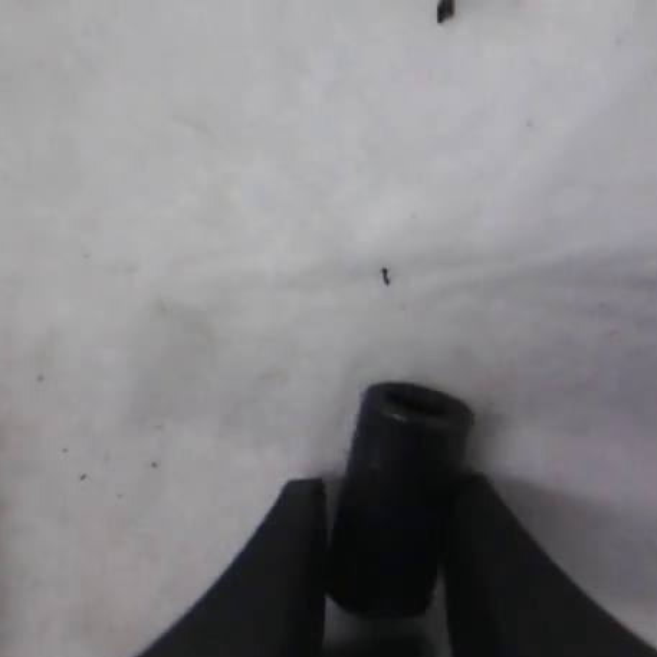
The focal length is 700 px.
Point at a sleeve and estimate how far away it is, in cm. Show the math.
Pixel: (407, 432)
Endpoints: (370, 614), (423, 387)
Size in the image = sqrt((423 - 370)^2 + (614 - 387)^2) = 233 px
Actual size: about 3.6 cm
Depth = focal length * actual size / size in the image = 700 * 3.6 / 233 = 10.8 cm
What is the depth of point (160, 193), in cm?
12.1
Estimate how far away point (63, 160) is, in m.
0.12
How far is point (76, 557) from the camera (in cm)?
13.4
